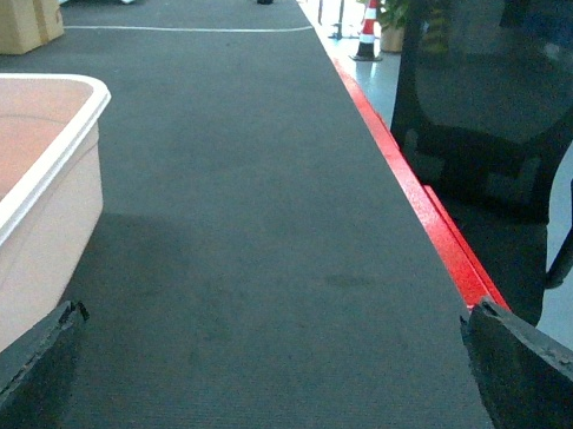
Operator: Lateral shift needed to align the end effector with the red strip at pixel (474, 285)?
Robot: Best guess: 21.3 cm to the right.
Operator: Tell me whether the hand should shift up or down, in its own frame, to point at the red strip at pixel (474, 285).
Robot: The gripper should go down.
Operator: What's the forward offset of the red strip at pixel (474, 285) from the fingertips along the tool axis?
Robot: Looks like 26.8 cm.
